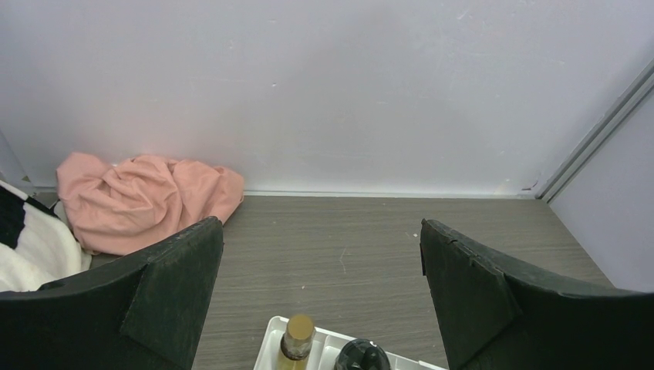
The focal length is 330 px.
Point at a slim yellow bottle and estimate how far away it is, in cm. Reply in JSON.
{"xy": [296, 342], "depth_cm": 35.0}
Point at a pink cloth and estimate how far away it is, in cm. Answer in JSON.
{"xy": [133, 202], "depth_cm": 50.9}
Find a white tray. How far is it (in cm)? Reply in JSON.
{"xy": [330, 341], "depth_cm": 47.5}
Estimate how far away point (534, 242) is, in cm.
72.1
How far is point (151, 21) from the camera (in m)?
0.462
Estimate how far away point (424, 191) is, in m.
0.779
